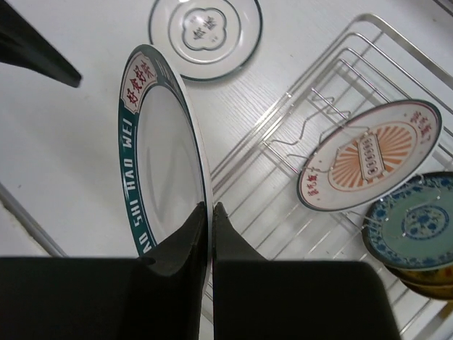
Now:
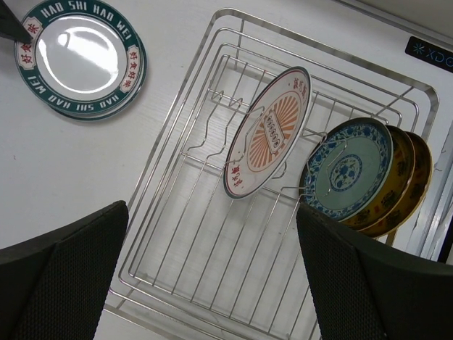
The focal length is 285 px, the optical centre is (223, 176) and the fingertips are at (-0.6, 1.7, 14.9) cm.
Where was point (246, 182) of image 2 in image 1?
[323, 196]
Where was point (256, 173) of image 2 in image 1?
[338, 191]
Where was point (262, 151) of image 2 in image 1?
[351, 171]
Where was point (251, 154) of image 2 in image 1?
[336, 169]
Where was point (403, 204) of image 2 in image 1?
out of view
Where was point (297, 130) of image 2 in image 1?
[411, 170]
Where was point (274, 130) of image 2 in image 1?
[372, 155]
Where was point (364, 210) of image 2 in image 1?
[435, 269]
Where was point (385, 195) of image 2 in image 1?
out of view
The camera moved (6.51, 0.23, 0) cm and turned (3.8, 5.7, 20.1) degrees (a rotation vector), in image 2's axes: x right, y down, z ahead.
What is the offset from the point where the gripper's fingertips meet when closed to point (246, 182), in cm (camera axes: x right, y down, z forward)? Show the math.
Match in image 1: (323, 196)
Lens distortion: small
Without the rotation = (323, 196) rotated by (-3.8, -5.7, -20.1) degrees = (297, 184)
Parallax in x = 297 - 246 = 51 px
Pixels from centre = 297 - 223 = 74 px
Depth = (focal length · move right - pixels from centre · move ahead) / parallax = (285 · 6.51 - 74 · 0) / 51 = (1855.35 - 0) / 51 = 1855.35 / 51 = 36.4 cm
Right of the camera = (x - centre x) · depth / focal length = (246 - 223) · 36.4 / 285 = 2.9 cm
Down from the camera = (y - centre y) · depth / focal length = (182 - 176) · 36.4 / 285 = 0.8 cm
Offset = (right, down, depth) - fingertips = (2.9, 0.8, 36.4) - (-0.6, 1.7, 14.9) = (3.5, -0.9, 21.5) cm
Between the fingers? no
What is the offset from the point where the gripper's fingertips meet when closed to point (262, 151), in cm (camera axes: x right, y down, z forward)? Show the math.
Match in image 1: (351, 171)
Lens distortion: small
Without the rotation = (351, 171) rotated by (-3.8, -5.7, -20.1) degrees = (313, 152)
Parallax in x = 313 - 262 = 51 px
Pixels from centre = 313 - 223 = 90 px
Depth = (focal length · move right - pixels from centre · move ahead) / parallax = (285 · 6.51 - 90 · 0) / 51 = (1855.35 - 0) / 51 = 1855.35 / 51 = 36.4 cm
Right of the camera = (x - centre x) · depth / focal length = (262 - 223) · 36.4 / 285 = 5.0 cm
Down from the camera = (y - centre y) · depth / focal length = (151 - 176) · 36.4 / 285 = -3.2 cm
Offset = (right, down, depth) - fingertips = (5.0, -3.2, 36.4) - (-0.6, 1.7, 14.9) = (5.6, -4.9, 21.5) cm
Between the fingers? no
